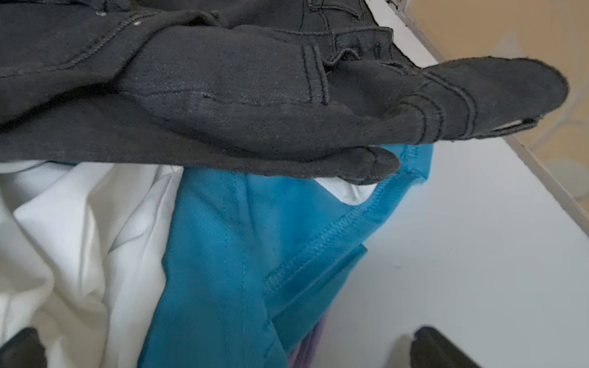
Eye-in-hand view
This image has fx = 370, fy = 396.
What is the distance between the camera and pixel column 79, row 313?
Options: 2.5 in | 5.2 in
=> 5.2 in
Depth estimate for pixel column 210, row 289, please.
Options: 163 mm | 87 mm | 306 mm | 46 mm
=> 163 mm
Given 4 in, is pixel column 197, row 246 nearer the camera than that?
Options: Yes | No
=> No
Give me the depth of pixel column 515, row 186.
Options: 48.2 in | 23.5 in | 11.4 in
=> 11.4 in
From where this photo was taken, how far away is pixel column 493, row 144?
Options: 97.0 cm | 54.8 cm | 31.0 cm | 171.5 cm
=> 31.0 cm
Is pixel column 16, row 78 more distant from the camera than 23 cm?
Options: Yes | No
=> No
